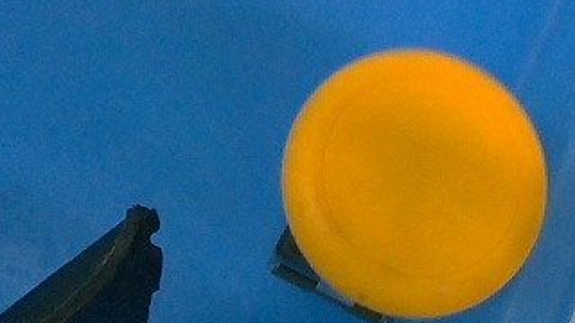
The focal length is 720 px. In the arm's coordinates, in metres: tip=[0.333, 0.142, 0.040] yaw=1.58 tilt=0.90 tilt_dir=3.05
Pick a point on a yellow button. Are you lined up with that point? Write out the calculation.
Yellow button: pixel (414, 182)
Going straight down, the gripper lands at: (451, 244)
Gap right in the picture ≈ -0.006 m
Gap up in the picture ≈ 0.008 m
Picture right, in the arm's axes = (cos(yaw), sin(yaw)) = (cos(1.58), sin(1.58)) = (-0.009, 1.000)
Picture up, in the arm's axes = (-sin(yaw), cos(yaw)) = (-1.000, -0.009)
Move = gap right * picture right + gap up * picture up = -0.006 * (-0.009, 1.000) + 0.008 * (-1.000, -0.009) = (-0.008, -0.006) m
New position = tip + move = (0.333, 0.142) + (-0.008, -0.006) = (0.325, 0.136) m
Length of the move = sqrt((-0.008)^2 + (-0.006)^2) = 0.010 m
Lined up (within 0.02 m)? 0.010 < 0.02, so yes
